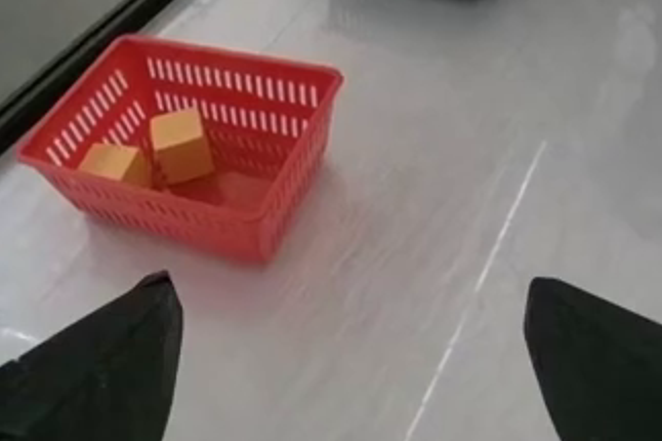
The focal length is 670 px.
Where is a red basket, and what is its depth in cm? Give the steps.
Position in the image: (261, 97)
Edges: (148, 230), (200, 47)
Apparent size = sqrt((200 - 148)^2 + (230 - 47)^2) = 190 px
Physical size ≈ 11.5 cm
Depth = focal length * physical size / apparent size = 670 * 11.5 / 190 = 40.6 cm
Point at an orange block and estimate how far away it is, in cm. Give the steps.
Position in the image: (183, 158)
Edges: (172, 114), (188, 180)
Apparent size = sqrt((188 - 172)^2 + (180 - 114)^2) = 68 px
Physical size ≈ 4.0 cm
Depth = focal length * physical size / apparent size = 670 * 4.0 / 68 = 39.4 cm
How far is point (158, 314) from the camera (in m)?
0.092
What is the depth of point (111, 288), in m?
0.359
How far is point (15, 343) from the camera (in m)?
0.344
